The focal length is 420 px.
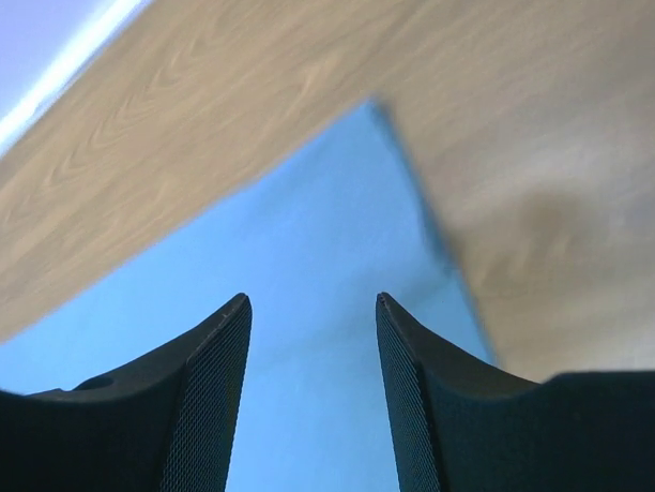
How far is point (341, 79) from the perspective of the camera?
0.879 feet

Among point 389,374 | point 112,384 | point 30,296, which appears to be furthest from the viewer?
point 30,296

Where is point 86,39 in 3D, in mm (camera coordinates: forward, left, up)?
(381, 221, 189)

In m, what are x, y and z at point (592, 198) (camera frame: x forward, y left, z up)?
(0.210, -0.134, 0.024)

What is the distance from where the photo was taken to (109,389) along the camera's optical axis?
7.0 cm

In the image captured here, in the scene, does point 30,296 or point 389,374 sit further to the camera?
point 30,296

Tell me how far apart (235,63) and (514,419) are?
0.31 metres

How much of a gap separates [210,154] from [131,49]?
0.13 meters

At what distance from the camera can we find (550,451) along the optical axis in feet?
0.13

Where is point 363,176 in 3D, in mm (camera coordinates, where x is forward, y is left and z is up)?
(259, -22, 43)

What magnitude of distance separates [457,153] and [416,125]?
0.097ft

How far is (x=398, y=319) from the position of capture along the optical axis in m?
0.12

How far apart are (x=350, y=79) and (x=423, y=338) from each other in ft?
0.68

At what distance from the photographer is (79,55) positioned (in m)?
0.39

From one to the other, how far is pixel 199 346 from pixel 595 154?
209 mm

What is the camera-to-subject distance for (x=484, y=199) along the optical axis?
23.3 centimetres

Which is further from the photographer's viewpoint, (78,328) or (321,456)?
(78,328)

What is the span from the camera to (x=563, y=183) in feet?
0.70

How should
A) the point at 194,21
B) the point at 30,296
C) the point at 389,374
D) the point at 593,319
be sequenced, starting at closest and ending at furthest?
the point at 389,374 → the point at 593,319 → the point at 194,21 → the point at 30,296

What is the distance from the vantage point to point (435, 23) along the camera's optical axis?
239 mm

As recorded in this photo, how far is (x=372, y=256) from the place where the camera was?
10.23 inches

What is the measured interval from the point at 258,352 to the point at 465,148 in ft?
0.66

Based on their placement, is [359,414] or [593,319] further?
[359,414]
